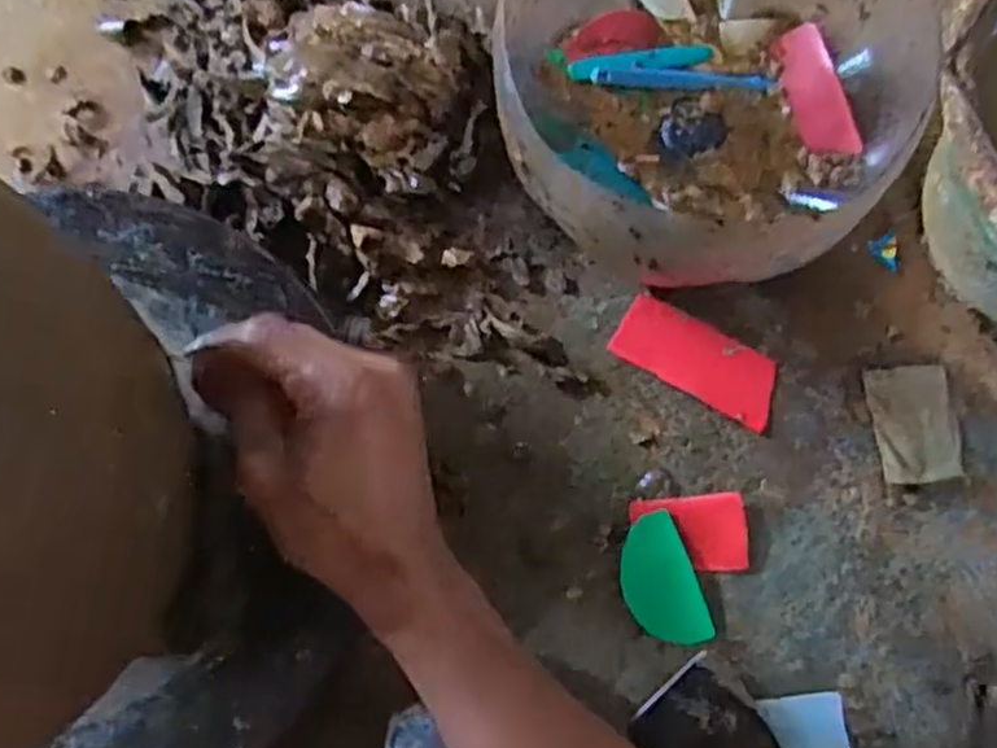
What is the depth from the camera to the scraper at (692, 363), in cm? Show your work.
Edge pixels: (620, 321), (771, 405)
Actual span across the view ≈ 11.5 cm
Span in pixels = sqrt((771 - 620)^2 + (405 - 321)^2) = 173 px
Focal length ≈ 860 px
Depth = focal length * actual span / span in pixels = 860 * 11.5 / 173 = 57.2 cm
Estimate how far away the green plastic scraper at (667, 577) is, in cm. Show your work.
Edge pixels: (643, 514), (697, 645)
Actual span across the view ≈ 8.9 cm
Span in pixels = sqrt((697 - 643)^2 + (645 - 514)^2) = 142 px
Depth = focal length * actual span / span in pixels = 860 * 8.9 / 142 = 53.9 cm
